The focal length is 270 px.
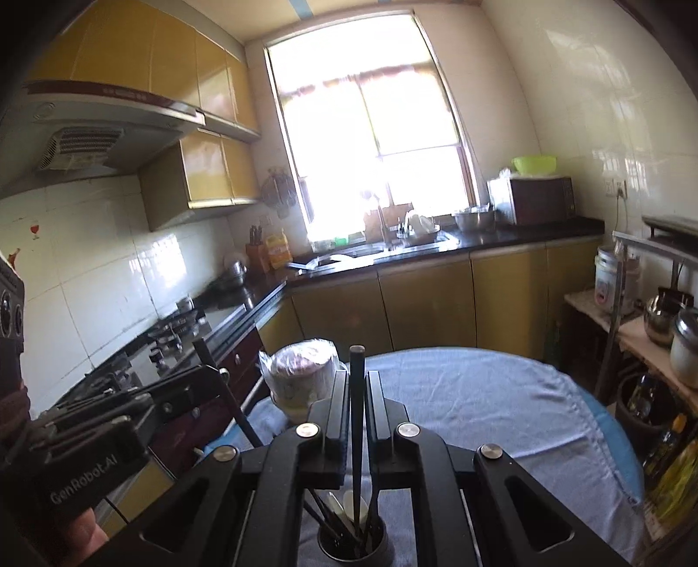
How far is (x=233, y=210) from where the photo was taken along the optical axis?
153.2 cm

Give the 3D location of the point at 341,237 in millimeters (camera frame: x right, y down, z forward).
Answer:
(-79, -465, 1736)

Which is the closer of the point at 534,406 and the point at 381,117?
the point at 534,406

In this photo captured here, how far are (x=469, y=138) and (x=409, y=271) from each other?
1.062 meters

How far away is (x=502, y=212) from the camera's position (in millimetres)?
1297

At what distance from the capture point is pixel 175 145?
2.773ft

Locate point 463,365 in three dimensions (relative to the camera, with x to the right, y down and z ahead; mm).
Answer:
(277, 146, 631)

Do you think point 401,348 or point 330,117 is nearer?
point 401,348

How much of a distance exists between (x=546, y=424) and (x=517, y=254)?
36.15 inches

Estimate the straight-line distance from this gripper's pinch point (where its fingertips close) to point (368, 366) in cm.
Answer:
62.3

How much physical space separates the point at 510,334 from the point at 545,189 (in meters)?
0.808

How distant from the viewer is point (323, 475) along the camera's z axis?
0.064 m

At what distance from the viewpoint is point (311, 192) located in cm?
168.3

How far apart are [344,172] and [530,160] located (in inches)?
45.84

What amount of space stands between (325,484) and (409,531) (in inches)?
14.40

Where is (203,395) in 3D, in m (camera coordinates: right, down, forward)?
(-0.079, 0.046, 0.120)

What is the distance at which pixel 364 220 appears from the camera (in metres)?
1.637

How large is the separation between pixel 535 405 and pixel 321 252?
1.542 metres

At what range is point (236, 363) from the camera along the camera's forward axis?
30.21 inches

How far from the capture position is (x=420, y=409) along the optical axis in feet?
1.747

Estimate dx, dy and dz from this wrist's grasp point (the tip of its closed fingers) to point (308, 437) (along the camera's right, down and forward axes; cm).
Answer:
(-1.5, 0.3, -5.5)

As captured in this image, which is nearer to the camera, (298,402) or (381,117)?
(298,402)

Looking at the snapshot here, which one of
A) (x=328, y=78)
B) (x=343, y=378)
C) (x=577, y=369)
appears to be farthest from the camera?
(x=328, y=78)

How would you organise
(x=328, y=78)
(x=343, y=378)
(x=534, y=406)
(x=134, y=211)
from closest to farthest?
(x=343, y=378) < (x=534, y=406) < (x=134, y=211) < (x=328, y=78)

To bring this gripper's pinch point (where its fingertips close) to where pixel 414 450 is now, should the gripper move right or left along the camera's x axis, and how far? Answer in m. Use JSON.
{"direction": "right", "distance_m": 0.017}

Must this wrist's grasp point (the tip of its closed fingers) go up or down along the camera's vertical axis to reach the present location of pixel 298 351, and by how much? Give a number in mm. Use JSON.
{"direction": "down", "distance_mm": 58}

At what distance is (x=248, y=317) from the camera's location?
898 millimetres
